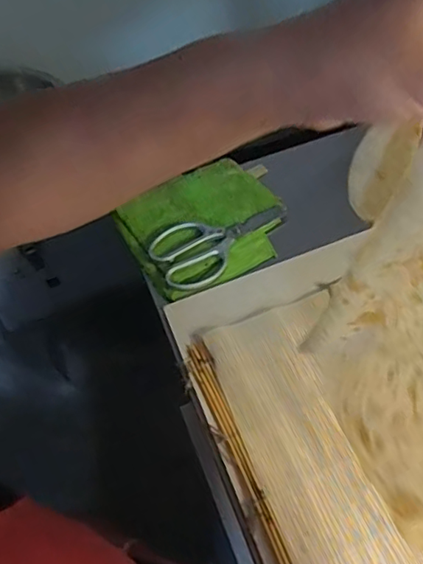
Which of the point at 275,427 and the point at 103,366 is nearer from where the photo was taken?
the point at 275,427

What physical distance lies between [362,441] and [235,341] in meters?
0.24

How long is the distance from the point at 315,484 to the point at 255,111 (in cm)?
46.0

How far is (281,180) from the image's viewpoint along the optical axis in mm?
1189

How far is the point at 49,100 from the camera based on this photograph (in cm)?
28.9

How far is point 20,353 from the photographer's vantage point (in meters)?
1.71

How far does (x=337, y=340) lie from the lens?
43.6 centimetres

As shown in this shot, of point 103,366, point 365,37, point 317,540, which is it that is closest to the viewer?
point 365,37

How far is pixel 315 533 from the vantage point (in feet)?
1.87

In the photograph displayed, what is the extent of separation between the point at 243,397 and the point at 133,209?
34.7cm

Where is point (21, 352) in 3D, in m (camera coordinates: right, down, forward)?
(-0.563, 0.204, 1.709)

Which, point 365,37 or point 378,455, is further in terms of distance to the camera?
point 378,455

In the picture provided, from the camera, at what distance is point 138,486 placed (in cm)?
180.4

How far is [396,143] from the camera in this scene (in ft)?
0.97

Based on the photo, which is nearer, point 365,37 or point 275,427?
point 365,37

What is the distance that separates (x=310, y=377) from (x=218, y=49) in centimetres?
46.3

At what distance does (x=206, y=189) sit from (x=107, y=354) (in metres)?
1.01

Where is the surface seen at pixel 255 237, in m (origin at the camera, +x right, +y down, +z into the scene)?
(0.064, -0.066, 0.788)

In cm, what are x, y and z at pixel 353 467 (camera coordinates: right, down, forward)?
(15.2, 19.6, 59.8)

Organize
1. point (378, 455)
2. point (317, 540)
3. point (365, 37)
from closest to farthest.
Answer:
point (365, 37) → point (378, 455) → point (317, 540)

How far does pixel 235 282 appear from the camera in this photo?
0.76 m

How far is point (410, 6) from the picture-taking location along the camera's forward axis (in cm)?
20.5

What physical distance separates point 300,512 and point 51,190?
1.424 ft
